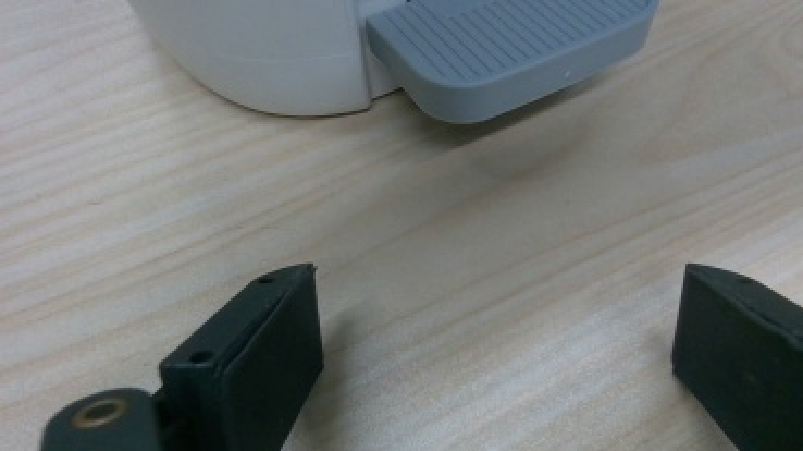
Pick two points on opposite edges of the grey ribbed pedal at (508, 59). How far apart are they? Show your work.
Real size ≈ 6.0 cm
Edge pixels: (381, 59), (621, 59)
Size in the image = 621 - 381 = 240 px
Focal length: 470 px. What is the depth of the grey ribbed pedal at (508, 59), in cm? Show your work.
Depth = focal length × real size / size in the image = 470 × 6.0 / 240 = 11.8 cm
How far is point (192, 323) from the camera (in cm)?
10.9
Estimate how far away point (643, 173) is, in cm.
13.3
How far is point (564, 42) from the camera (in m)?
0.110
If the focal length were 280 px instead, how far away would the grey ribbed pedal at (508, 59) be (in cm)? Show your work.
Depth = focal length × real size / size in the image = 280 × 6.0 / 240 = 7.0 cm
